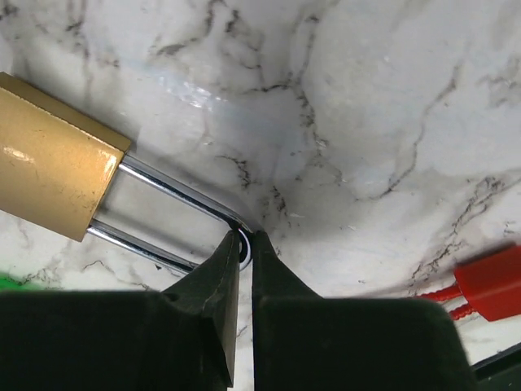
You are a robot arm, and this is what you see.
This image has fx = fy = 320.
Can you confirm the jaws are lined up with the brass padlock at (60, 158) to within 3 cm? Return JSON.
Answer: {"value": false}
